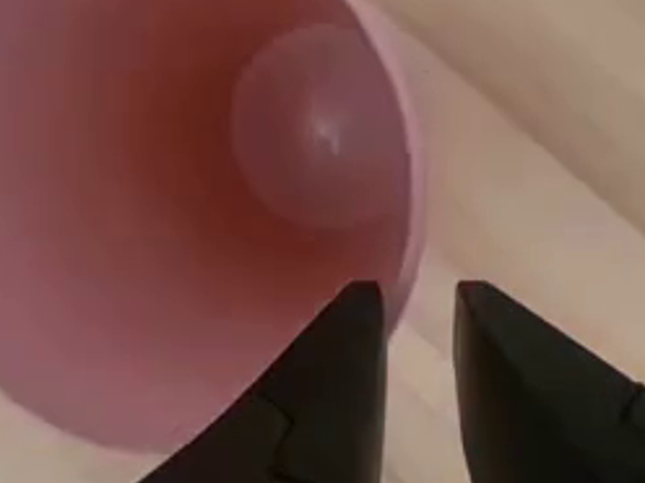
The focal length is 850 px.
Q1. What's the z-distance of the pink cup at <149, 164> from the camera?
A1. 7.0 in

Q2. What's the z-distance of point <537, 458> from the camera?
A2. 3.1 in

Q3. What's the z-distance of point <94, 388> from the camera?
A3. 5.2 in

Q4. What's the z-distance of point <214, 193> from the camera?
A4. 8.0 in

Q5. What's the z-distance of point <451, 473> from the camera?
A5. 9.0 in

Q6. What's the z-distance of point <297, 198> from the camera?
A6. 8.6 in

